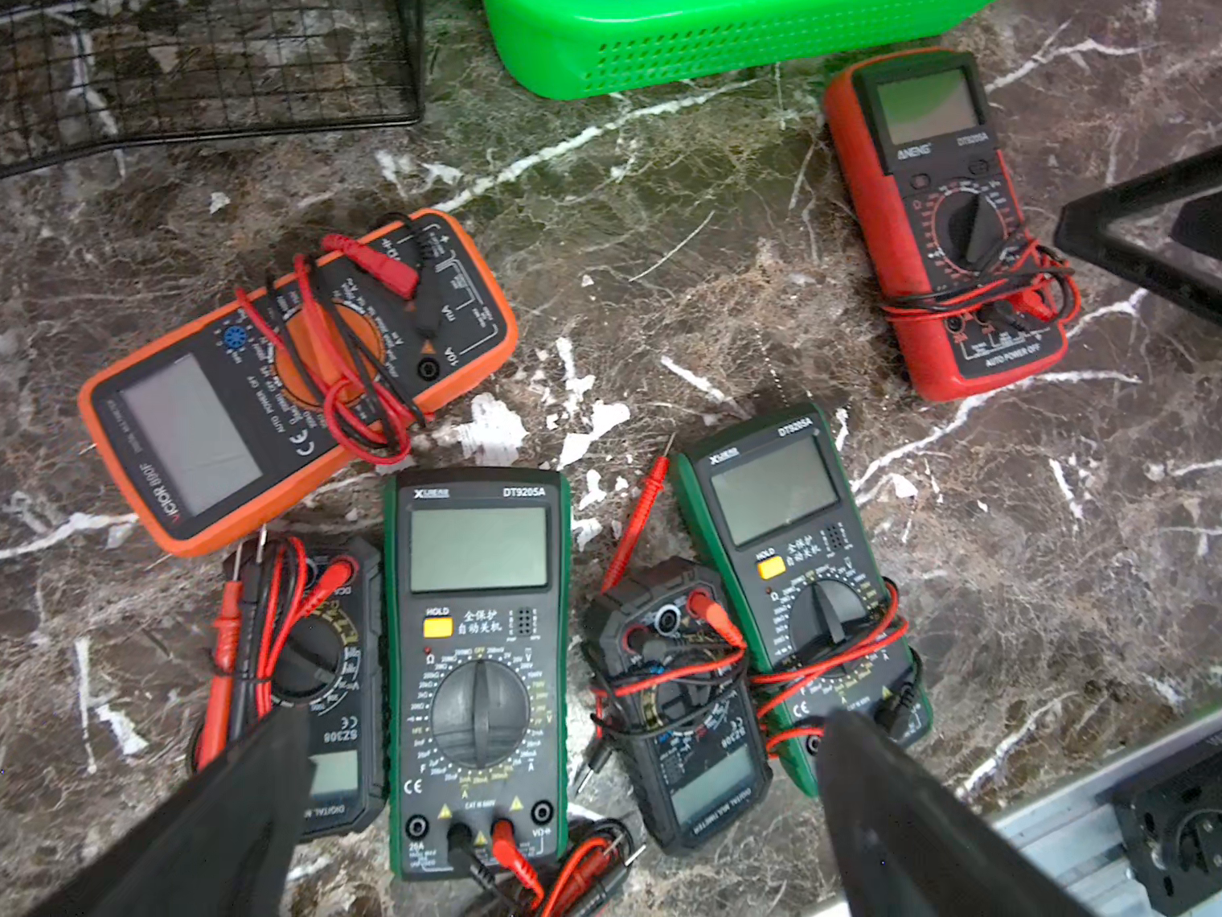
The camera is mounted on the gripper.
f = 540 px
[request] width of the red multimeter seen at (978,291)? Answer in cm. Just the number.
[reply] 8.9
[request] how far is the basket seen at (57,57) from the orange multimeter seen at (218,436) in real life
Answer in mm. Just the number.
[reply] 205
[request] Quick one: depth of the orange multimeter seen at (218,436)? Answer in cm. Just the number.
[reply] 22.0
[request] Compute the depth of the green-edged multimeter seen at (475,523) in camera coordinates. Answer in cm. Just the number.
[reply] 25.0
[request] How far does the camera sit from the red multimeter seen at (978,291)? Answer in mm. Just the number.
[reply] 290
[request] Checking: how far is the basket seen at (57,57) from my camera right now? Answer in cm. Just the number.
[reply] 26.1
